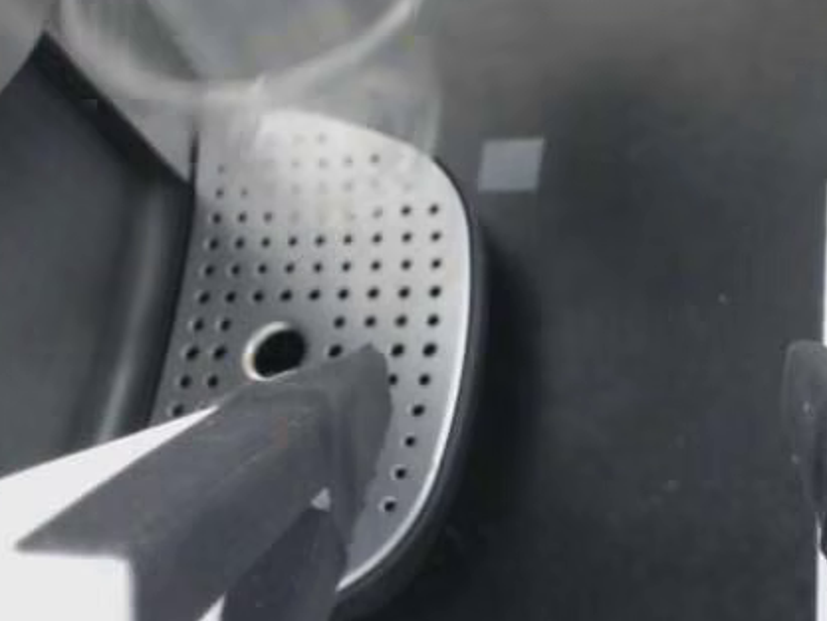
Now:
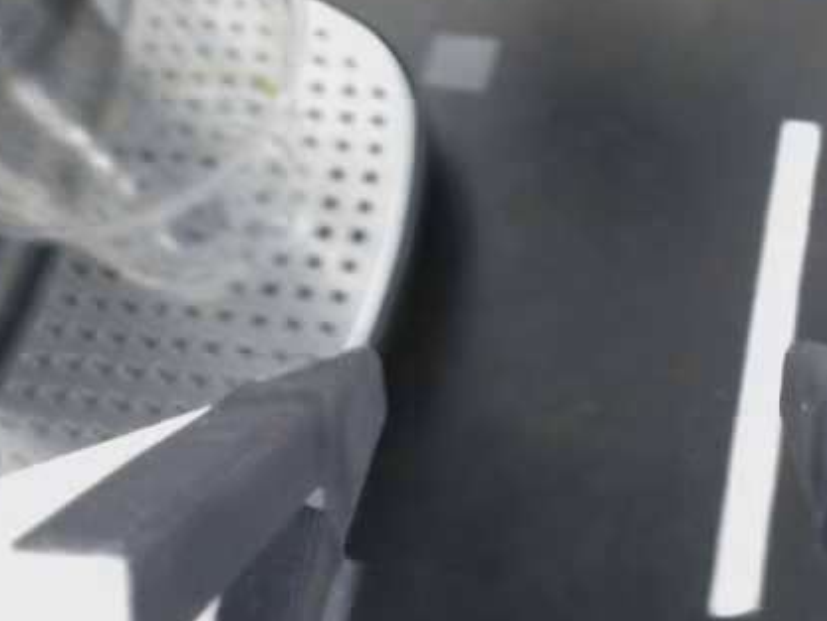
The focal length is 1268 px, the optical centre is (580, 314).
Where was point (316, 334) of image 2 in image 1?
[400, 446]
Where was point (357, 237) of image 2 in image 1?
[429, 349]
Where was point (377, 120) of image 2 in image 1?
[435, 235]
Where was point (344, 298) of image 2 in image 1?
[421, 411]
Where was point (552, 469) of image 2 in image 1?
[640, 551]
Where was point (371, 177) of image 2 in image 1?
[435, 290]
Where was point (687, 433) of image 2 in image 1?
[767, 501]
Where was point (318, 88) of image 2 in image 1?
[378, 212]
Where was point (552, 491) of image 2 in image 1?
[642, 573]
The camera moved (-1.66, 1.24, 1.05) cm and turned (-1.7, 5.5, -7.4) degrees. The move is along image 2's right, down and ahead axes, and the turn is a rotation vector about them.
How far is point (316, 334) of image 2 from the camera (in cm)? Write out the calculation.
Same point in image 1: (400, 446)
Lens distortion: small
With the camera's turn undone = (400, 446) rotated by (1.7, -5.5, 7.4) degrees = (261, 378)
Parallax in x = 261 - 316 = -55 px
Pixels from centre = 261 - 580 = -319 px
Depth = (focal length × move right - pixels from centre × move ahead) / parallax = (1268 × (-1.66) - (-319) × 1.05) / (-55) = (-2104.88 - (-334.95)) / (-55) = -1769.93 / (-55) = 32.2 cm
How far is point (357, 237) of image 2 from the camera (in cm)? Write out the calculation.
Same point in image 1: (429, 349)
Lens distortion: small
With the camera's turn undone = (429, 349) rotated by (1.7, -5.5, 7.4) degrees = (303, 284)
Parallax in x = 303 - 357 = -54 px
Pixels from centre = 303 - 580 = -277 px
Depth = (focal length × move right - pixels from centre × move ahead) / parallax = (1268 × (-1.66) - (-277) × 1.05) / (-54) = (-2104.88 - (-290.85)) / (-54) = -1814.03 / (-54) = 33.6 cm
